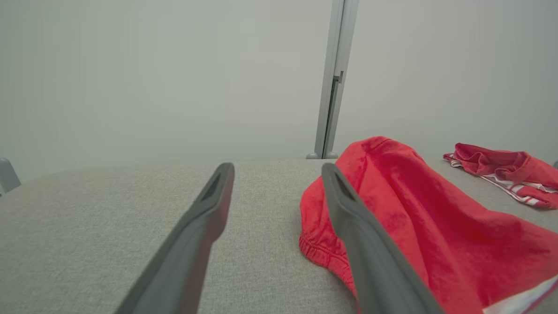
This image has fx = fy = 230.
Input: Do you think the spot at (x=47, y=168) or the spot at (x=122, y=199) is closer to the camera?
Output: spot at (x=122, y=199)
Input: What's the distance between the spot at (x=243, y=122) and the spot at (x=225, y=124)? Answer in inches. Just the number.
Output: 2.1
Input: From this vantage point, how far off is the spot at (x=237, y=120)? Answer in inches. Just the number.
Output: 27.6
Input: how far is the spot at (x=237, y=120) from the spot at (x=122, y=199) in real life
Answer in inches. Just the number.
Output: 16.6
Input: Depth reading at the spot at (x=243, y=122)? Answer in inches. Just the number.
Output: 27.8
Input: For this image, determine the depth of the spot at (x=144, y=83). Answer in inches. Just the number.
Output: 24.8
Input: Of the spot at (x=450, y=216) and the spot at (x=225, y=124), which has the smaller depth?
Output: spot at (x=450, y=216)
